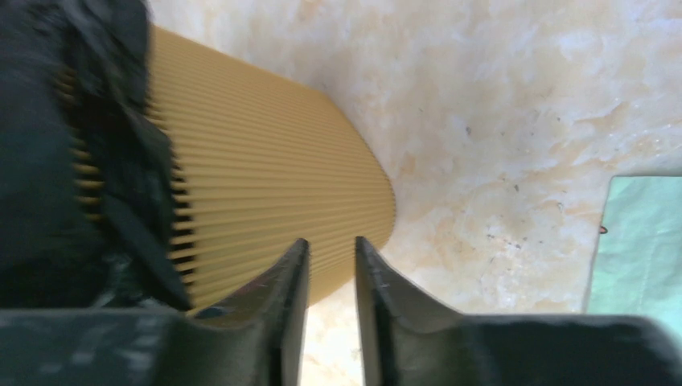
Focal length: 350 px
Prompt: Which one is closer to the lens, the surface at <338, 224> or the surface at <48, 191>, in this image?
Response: surface at <48, 191>

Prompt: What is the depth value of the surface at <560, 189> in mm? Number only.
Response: 234

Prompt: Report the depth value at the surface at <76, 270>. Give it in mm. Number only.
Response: 109

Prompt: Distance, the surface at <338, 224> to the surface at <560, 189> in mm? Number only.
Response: 153

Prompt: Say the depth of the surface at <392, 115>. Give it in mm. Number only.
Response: 311

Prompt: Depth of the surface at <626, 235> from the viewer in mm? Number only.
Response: 206

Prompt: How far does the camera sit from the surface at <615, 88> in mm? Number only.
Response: 214

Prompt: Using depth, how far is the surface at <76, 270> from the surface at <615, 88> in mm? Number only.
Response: 291

